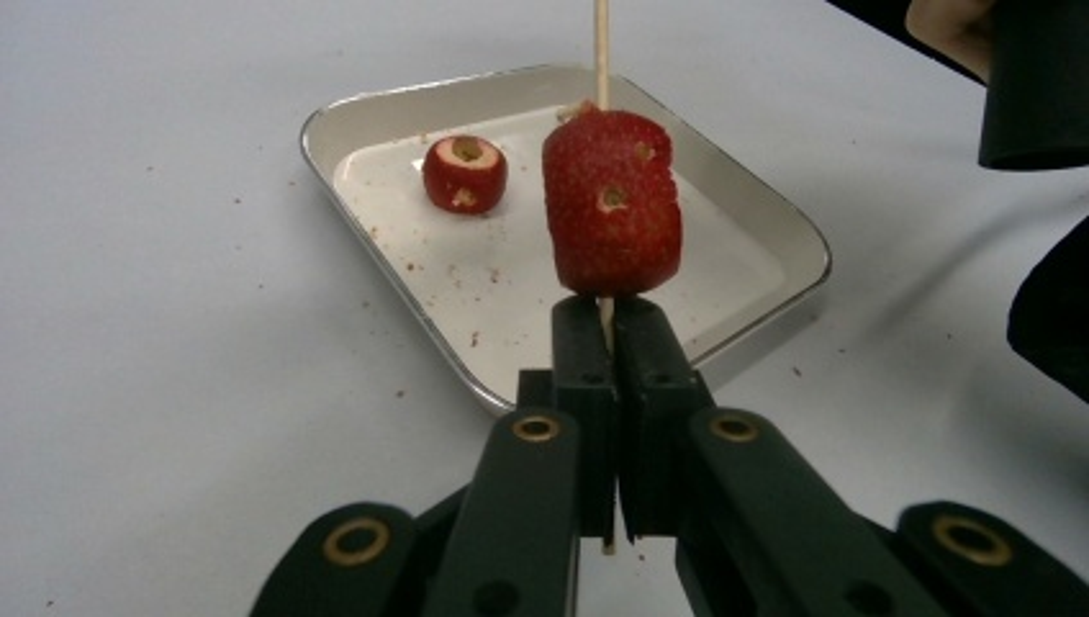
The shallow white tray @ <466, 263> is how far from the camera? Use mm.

182 millimetres

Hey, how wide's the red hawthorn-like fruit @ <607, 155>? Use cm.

1.9 centimetres

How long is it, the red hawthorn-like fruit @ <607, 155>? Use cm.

2.7 centimetres

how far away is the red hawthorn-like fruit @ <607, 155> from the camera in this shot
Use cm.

7.7 centimetres

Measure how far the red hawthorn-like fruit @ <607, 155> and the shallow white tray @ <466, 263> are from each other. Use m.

0.110 metres

